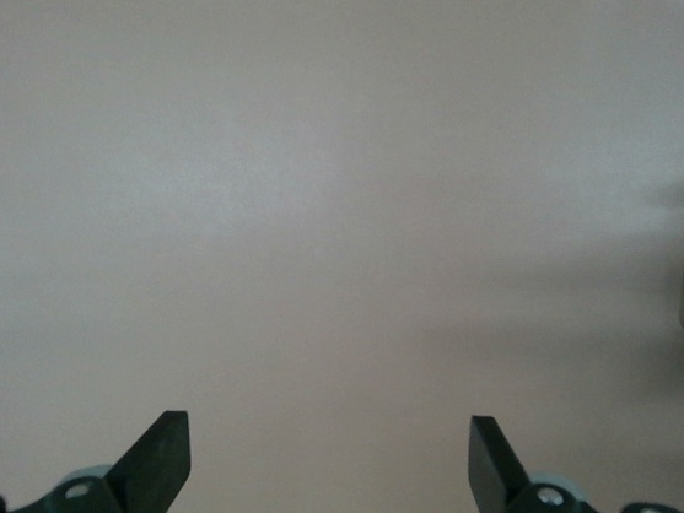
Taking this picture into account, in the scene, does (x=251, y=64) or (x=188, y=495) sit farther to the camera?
(x=188, y=495)

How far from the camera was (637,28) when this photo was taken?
57.9 centimetres

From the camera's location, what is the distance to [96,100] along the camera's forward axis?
25.38 inches

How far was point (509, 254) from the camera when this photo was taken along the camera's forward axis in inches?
24.02

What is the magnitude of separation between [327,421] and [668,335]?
1.524 feet

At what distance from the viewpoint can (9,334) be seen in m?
0.677

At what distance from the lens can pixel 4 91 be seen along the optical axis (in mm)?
654

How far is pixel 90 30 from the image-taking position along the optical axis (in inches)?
25.15

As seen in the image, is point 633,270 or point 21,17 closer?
point 633,270

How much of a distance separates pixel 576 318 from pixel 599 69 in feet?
1.045

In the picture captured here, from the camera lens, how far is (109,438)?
675mm

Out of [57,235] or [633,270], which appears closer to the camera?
[633,270]

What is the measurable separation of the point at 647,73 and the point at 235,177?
54.2 centimetres

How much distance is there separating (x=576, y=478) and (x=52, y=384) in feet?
2.408

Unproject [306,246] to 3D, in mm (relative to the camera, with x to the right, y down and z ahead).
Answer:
(-46, -14, 633)

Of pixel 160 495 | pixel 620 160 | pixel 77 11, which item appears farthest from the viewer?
pixel 77 11

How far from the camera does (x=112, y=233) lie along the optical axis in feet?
2.149

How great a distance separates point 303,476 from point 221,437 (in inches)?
4.97

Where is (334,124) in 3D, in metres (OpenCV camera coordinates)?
(-0.009, -0.171, 0.620)

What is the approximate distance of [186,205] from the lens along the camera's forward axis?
0.644 meters

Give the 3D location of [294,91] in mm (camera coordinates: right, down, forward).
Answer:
(-62, -214, 622)

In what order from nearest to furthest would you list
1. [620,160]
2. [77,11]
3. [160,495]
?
[160,495] → [620,160] → [77,11]

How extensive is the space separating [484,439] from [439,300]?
498 millimetres
